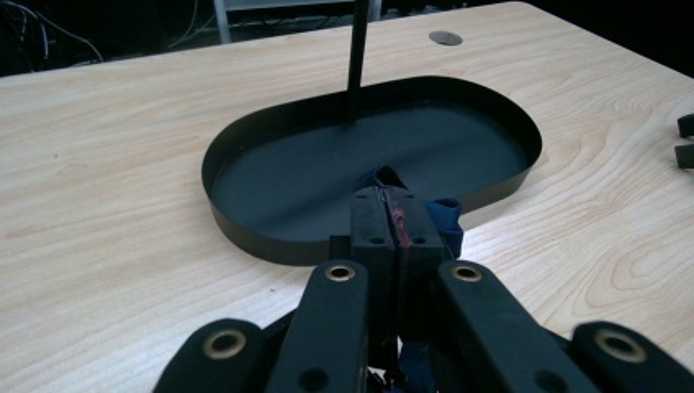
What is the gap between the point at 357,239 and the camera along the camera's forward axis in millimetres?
81

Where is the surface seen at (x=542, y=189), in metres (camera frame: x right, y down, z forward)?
(0.173, -0.007, 0.313)

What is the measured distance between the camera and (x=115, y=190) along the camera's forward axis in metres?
0.278

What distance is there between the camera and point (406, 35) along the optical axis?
51.4 cm

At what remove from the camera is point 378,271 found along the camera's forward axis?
0.080 m

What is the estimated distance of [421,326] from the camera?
0.270 ft

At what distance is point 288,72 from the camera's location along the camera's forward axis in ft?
1.372

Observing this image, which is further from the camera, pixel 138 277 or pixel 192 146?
pixel 192 146

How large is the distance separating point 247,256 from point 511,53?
0.461 meters

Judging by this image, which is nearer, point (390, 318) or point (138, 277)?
point (390, 318)

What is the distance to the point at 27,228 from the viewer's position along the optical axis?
24.9 cm

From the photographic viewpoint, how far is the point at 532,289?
245 mm

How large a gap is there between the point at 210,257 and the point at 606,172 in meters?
0.357

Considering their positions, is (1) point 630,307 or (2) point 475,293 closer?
(2) point 475,293

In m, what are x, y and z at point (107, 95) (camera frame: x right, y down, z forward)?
(-0.246, -0.104, 0.362)

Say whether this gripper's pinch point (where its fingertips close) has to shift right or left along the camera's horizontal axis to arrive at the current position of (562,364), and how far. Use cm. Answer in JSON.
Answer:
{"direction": "right", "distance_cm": 2.0}

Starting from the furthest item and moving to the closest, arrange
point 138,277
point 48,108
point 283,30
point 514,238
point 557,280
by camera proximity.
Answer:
point 283,30 → point 48,108 → point 514,238 → point 557,280 → point 138,277

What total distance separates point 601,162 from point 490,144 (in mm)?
109

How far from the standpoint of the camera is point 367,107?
36.6cm

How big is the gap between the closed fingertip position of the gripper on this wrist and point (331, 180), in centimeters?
18.9

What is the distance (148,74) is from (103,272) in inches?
10.14

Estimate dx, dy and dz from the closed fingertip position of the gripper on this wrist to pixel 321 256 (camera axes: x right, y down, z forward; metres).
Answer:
(-0.027, 0.032, 0.124)

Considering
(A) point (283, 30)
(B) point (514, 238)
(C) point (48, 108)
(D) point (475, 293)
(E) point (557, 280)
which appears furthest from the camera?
(A) point (283, 30)

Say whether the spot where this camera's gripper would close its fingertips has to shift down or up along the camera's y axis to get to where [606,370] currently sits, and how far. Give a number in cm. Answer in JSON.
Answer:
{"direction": "down", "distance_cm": 1.7}

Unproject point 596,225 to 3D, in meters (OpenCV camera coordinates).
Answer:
(0.204, 0.023, 0.289)

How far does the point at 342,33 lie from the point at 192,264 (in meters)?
0.395

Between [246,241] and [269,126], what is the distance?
128 millimetres
